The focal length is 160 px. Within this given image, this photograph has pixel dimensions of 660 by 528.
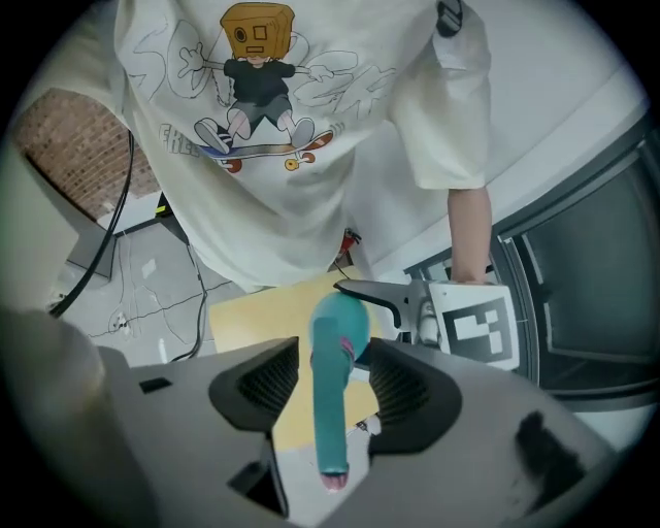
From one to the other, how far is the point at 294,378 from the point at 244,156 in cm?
18.4

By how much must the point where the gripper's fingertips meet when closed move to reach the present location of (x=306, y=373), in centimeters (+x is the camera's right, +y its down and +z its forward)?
(-8.6, 33.5, 37.2)

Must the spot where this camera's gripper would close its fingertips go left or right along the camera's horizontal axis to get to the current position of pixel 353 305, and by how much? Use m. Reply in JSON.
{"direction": "right", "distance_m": 0.030}

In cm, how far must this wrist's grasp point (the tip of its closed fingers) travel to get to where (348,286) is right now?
9.0

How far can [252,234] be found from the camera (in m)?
0.19

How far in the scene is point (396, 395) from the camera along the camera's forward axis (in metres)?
0.06

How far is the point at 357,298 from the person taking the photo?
0.19 m

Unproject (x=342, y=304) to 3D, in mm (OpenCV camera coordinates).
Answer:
(11, 46, 172)

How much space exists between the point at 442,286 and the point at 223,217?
0.795 ft

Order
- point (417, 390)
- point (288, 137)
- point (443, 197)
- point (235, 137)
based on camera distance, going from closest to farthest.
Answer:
point (417, 390) < point (235, 137) < point (288, 137) < point (443, 197)

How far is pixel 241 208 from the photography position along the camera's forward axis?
0.525 ft

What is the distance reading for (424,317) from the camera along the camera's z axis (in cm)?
14.4

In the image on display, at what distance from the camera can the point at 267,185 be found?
0.15 m

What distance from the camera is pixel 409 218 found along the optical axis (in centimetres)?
67.4

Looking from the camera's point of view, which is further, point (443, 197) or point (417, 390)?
point (443, 197)

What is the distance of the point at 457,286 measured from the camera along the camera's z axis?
109 mm

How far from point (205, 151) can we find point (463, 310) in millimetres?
253

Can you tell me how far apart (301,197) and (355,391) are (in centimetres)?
64.6

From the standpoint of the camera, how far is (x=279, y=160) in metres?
0.13

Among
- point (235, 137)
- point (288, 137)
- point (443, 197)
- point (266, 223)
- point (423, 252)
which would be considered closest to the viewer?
point (235, 137)

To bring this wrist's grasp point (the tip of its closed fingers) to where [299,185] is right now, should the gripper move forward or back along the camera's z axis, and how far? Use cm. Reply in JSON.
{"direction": "forward", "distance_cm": 5.9}

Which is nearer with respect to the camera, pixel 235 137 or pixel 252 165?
pixel 235 137

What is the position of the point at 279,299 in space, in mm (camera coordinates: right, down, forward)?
(-198, 132, 555)

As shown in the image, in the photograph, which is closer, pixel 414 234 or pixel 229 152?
pixel 229 152

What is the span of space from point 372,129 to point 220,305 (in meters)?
0.71

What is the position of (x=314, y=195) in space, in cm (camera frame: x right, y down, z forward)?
(-2.5, -9.0, 19.2)

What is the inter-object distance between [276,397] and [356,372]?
0.420 ft
